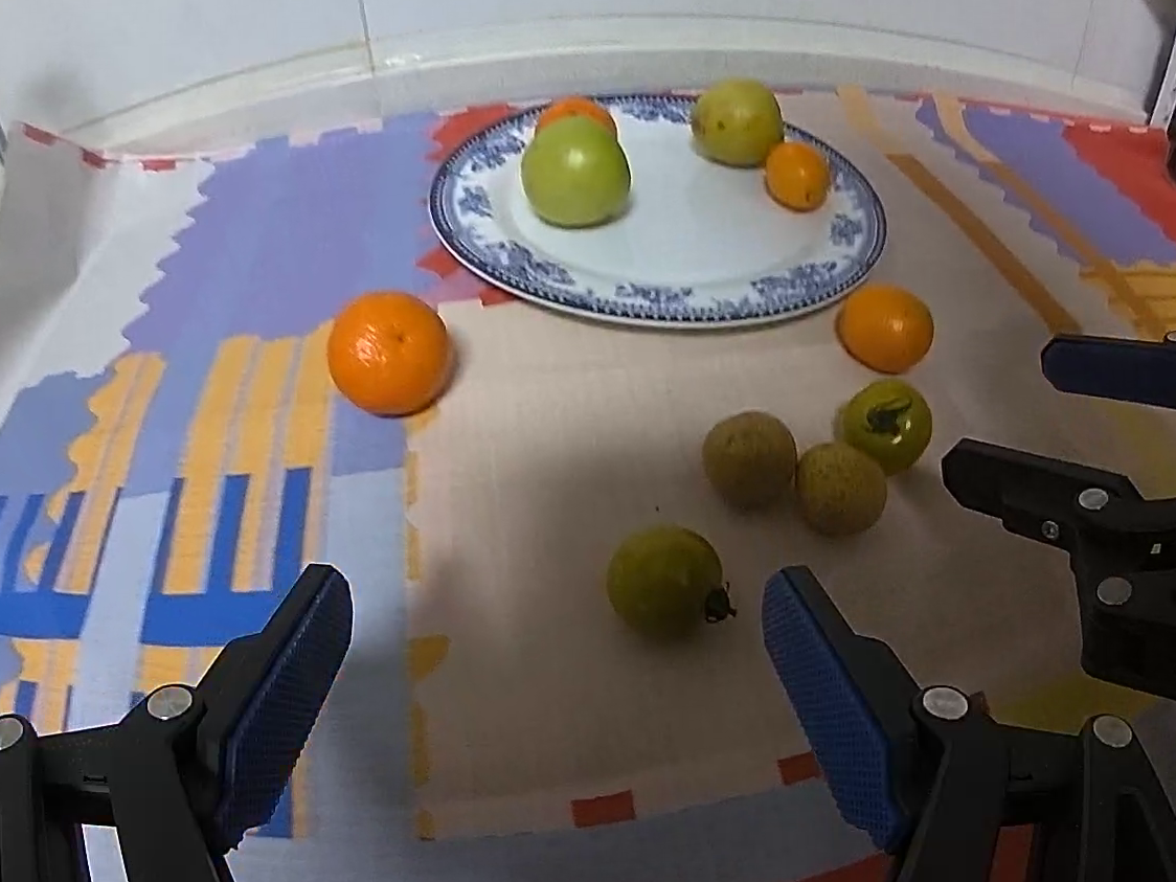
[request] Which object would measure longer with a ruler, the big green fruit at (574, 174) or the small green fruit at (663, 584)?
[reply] big green fruit
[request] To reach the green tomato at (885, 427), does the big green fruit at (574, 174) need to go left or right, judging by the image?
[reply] right
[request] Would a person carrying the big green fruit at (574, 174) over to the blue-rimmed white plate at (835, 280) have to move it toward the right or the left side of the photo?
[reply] right
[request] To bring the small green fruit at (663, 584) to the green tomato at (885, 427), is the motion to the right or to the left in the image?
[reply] right
